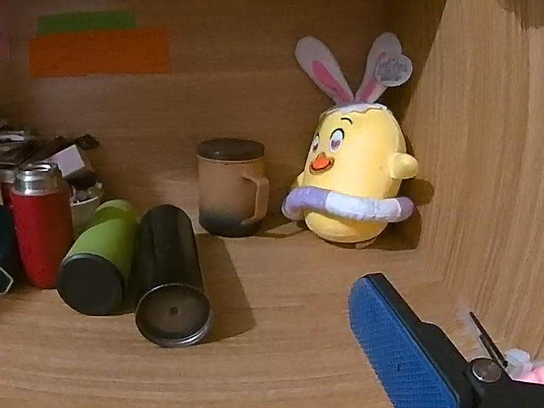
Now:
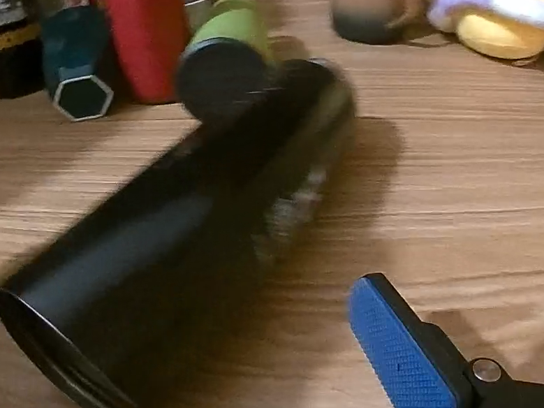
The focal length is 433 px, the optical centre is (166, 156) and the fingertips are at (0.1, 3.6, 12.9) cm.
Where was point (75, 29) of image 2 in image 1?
out of view
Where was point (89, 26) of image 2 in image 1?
[0, 223]
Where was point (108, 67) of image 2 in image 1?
[11, 259]
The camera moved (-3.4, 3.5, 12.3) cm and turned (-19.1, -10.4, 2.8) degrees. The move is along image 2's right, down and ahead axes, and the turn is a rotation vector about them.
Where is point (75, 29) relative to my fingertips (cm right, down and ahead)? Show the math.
Match in image 1: out of view, so can't triangulate
Estimated depth ~ 33.8 cm
Right of the camera ~ -7.5 cm
Down from the camera ~ -10.4 cm
From the fingertips = (right, down, depth) - fingertips = (-7.5, -10.4, 33.8) - (0.1, 3.6, 12.9) = (-7.6, -14.0, 20.9) cm
Between the fingers? no
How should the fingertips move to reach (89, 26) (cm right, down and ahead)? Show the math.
Match in image 1: (0, 223)
Lens distortion: too large to triangulate
Estimated depth ~ 34.2 cm
Right of the camera ~ -6.3 cm
Down from the camera ~ -10.7 cm
From the fingertips = (right, down, depth) - fingertips = (-6.3, -10.7, 34.2) - (0.1, 3.6, 12.9) = (-6.4, -14.3, 21.3) cm
Between the fingers? no
